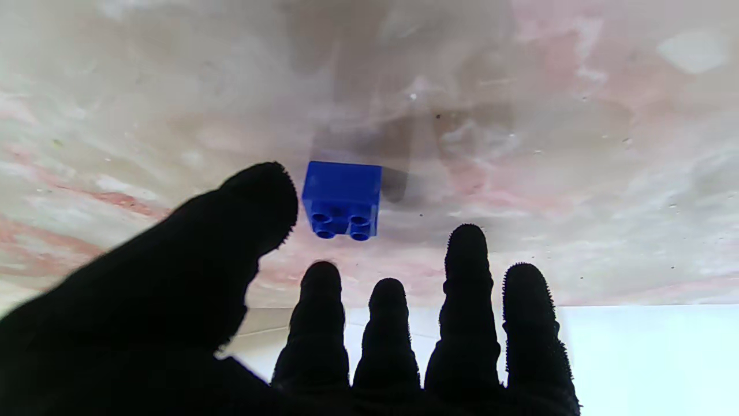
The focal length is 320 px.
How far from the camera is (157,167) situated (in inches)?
5.87

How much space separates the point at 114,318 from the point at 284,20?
3.22 inches

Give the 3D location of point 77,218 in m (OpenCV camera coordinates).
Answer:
(-0.190, 0.004, 0.200)

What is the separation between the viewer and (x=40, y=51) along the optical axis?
98mm

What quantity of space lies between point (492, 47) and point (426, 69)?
2.0 cm

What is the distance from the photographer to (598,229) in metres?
0.184

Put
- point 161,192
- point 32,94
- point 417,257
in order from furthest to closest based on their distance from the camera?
1. point 417,257
2. point 161,192
3. point 32,94

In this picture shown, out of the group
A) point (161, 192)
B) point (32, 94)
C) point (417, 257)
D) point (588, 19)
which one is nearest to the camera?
point (588, 19)

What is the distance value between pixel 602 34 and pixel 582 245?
155 millimetres

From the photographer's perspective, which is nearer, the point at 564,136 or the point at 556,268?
the point at 564,136

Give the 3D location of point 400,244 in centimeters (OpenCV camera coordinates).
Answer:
(1.9, 2.1, 21.4)

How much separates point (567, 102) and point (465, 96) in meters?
0.035

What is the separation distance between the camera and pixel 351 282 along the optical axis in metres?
0.291

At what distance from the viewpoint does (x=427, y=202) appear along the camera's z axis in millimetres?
166

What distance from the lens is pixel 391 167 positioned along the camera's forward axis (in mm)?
142

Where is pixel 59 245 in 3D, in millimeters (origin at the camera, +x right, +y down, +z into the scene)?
(-245, 25, 242)

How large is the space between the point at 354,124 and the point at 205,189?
94mm

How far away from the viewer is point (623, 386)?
289 mm

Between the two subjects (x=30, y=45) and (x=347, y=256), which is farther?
(x=347, y=256)

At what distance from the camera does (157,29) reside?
0.298ft

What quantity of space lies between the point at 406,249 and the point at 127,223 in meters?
0.186

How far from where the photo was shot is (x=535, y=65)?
0.096 metres
